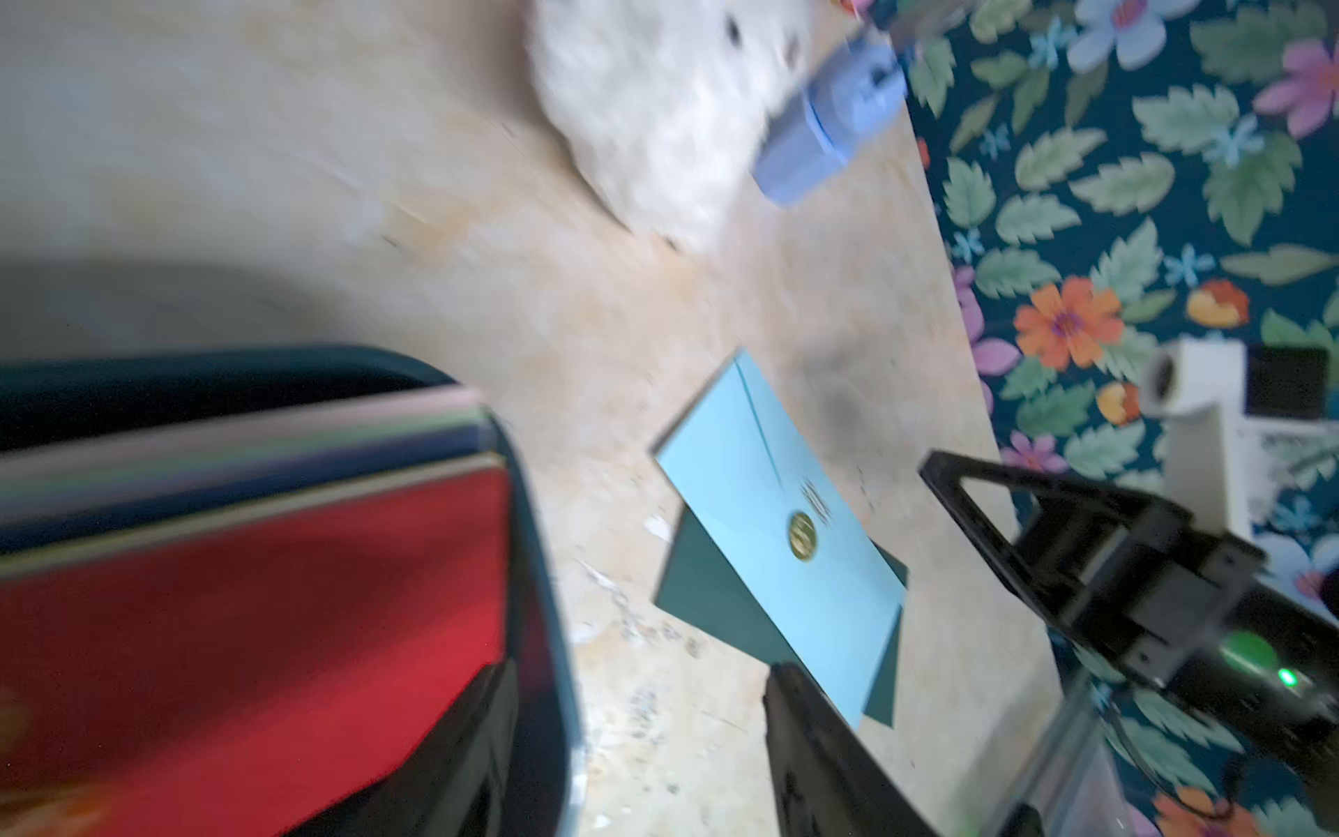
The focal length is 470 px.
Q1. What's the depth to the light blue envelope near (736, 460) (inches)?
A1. 11.6

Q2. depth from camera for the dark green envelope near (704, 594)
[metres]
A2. 0.261

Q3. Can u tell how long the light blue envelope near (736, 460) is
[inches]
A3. 8.8

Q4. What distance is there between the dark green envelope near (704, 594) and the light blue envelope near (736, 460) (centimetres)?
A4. 7.9

